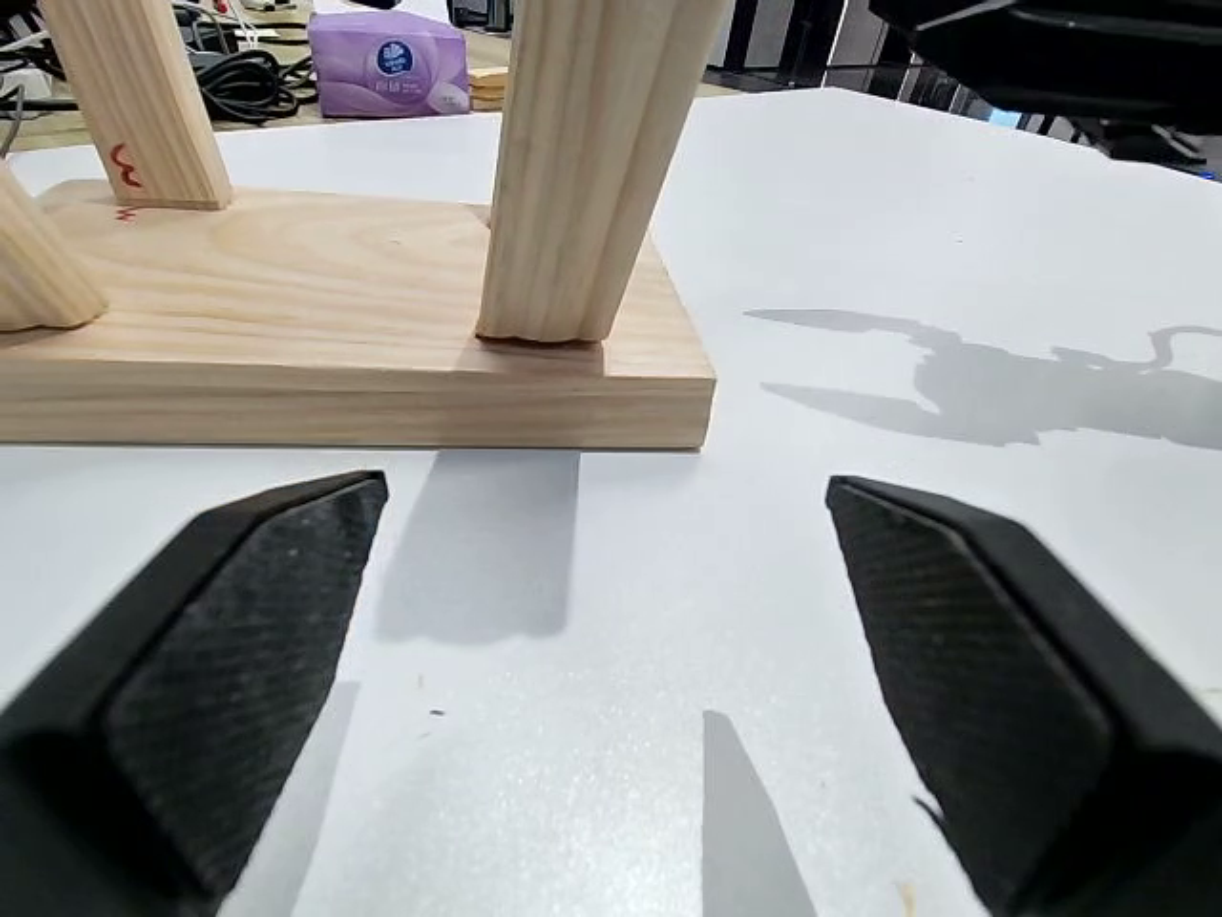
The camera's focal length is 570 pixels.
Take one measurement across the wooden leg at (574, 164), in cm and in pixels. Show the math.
True size ≈ 3.8 cm
Edges: (501, 155), (663, 176)
Apparent size = √((663 - 501)² + (176 - 155)²) = 163 px
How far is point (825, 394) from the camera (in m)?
0.21
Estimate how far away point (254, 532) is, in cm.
6.5
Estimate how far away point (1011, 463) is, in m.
0.19
